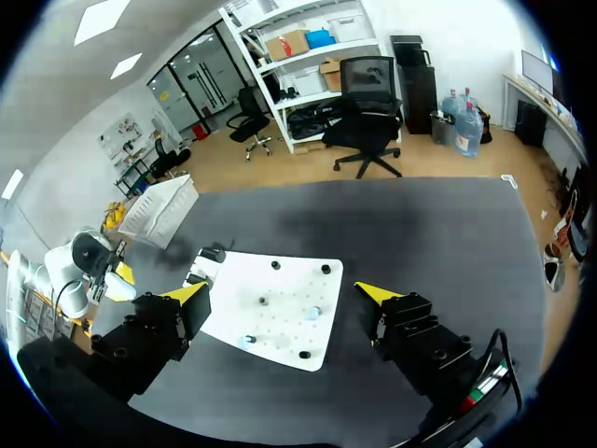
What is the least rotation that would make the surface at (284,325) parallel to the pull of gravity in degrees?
90
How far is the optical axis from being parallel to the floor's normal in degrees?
44
